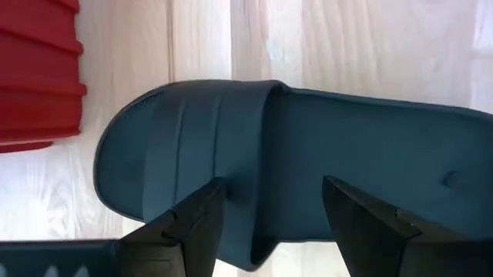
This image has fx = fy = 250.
<question>Were the footbed near (x=370, y=154) dragged directly away from the gripper, would it drift right or left in this view?</question>
<answer>Right</answer>
<question>Which way would you flick the strap near (x=192, y=146), right or left from the camera's view, to widen its gap to the footbed near (x=370, y=154)?</question>
<answer>Left</answer>
